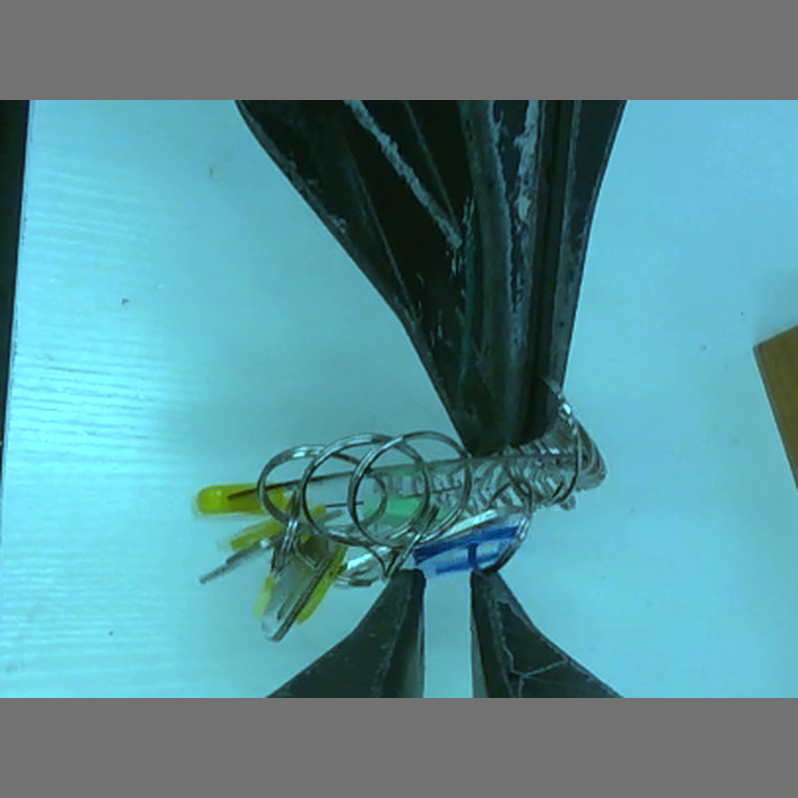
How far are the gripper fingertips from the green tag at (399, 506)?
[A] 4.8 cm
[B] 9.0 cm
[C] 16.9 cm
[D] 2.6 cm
D
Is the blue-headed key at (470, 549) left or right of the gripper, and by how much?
right by 0.4 cm
